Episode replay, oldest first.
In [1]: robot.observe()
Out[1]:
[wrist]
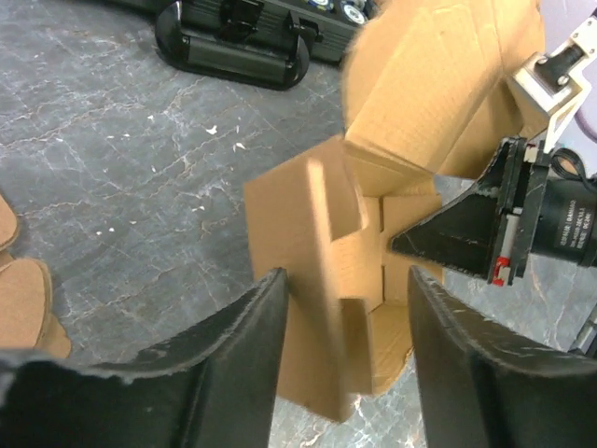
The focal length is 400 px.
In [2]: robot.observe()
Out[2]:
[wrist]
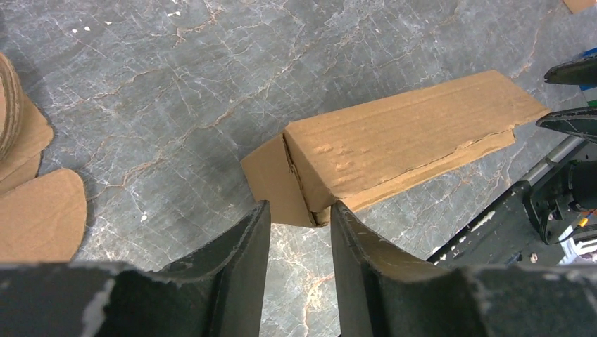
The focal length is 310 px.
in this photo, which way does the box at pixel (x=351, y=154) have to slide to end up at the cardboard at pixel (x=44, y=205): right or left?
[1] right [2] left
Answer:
[2]
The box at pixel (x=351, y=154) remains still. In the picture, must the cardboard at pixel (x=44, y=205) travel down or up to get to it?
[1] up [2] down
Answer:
[1]
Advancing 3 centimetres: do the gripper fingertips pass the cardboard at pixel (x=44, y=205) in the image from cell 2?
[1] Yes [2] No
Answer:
[1]
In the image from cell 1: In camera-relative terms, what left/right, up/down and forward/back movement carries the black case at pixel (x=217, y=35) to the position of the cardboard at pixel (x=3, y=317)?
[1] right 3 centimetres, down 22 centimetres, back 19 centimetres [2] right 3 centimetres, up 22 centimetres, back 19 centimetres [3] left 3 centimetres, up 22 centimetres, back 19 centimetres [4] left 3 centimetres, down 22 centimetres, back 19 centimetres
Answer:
[4]
